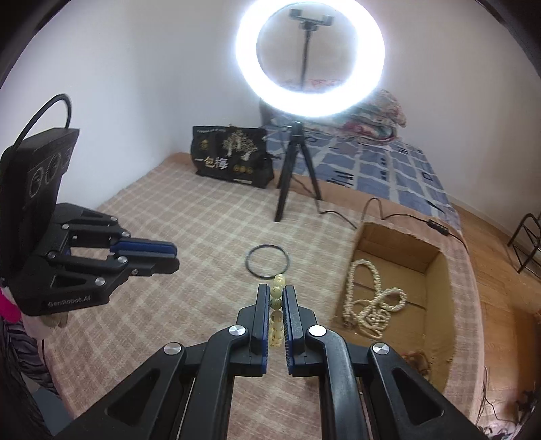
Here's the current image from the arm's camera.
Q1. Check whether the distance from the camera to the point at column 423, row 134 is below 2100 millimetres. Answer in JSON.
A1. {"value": true}

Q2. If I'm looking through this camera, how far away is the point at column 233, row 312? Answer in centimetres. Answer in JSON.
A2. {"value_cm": 27.1}

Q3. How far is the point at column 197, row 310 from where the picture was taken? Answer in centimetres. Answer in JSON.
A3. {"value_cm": 27.0}

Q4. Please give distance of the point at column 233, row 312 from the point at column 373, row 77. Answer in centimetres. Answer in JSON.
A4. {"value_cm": 40.8}

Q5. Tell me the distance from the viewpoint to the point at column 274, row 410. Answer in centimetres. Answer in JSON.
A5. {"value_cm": 17.4}

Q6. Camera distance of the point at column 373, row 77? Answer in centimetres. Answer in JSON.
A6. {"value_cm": 22.1}

